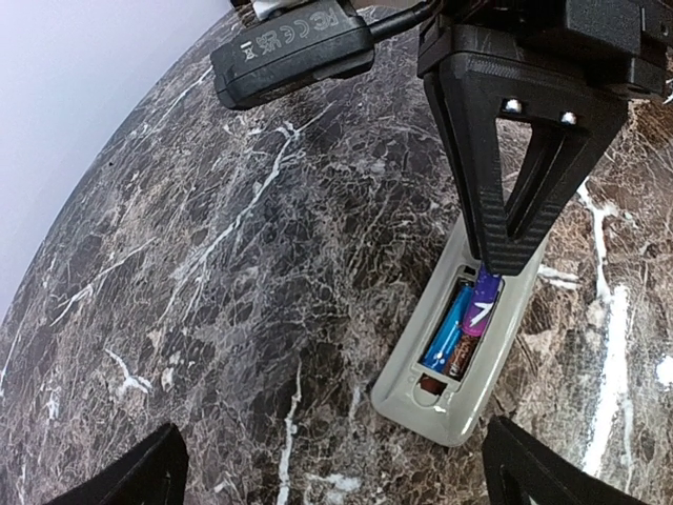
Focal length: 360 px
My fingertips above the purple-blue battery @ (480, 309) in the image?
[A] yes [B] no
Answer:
B
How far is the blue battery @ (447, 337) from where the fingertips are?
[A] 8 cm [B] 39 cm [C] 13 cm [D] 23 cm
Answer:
A
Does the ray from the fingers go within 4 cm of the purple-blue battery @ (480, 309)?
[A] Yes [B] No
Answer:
B
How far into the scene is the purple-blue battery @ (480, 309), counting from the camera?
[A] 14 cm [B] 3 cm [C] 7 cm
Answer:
A
